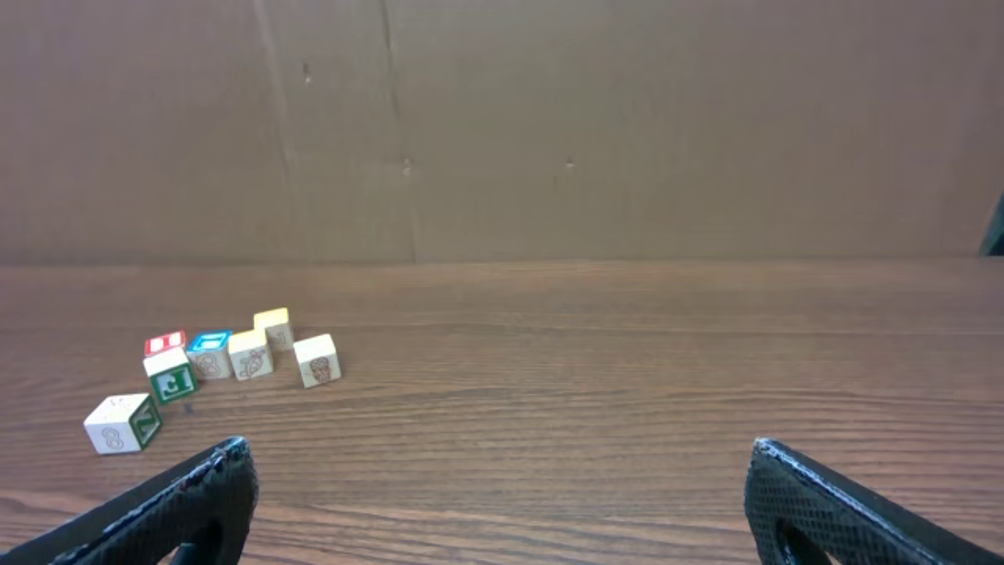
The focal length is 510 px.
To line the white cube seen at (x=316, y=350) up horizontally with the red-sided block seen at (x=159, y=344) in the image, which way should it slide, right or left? left
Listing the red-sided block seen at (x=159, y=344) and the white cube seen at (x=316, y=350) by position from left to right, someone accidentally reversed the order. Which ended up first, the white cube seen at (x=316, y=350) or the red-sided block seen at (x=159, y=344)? the white cube
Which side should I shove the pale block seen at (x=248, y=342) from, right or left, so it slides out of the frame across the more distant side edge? left
